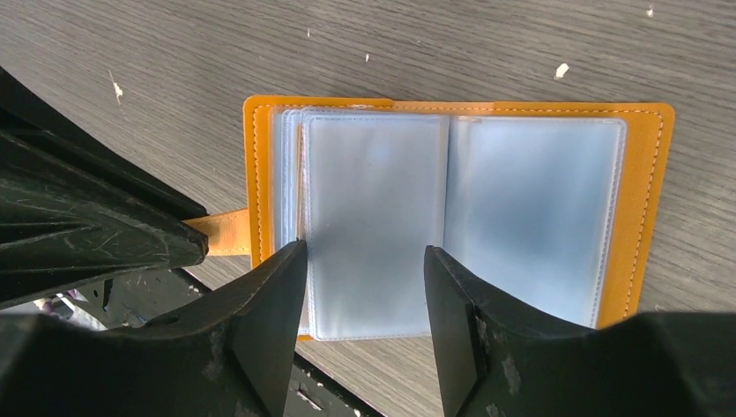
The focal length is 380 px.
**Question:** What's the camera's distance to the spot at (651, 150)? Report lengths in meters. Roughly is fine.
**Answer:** approximately 0.13m

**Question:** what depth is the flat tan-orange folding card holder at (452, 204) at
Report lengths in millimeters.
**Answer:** approximately 151mm

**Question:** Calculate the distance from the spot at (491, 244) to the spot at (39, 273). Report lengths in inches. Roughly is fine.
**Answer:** approximately 6in

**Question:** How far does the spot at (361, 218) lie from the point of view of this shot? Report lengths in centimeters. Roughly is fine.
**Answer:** approximately 15cm

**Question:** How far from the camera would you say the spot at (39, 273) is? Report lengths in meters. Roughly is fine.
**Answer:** approximately 0.12m

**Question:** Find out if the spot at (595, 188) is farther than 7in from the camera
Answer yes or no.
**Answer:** no

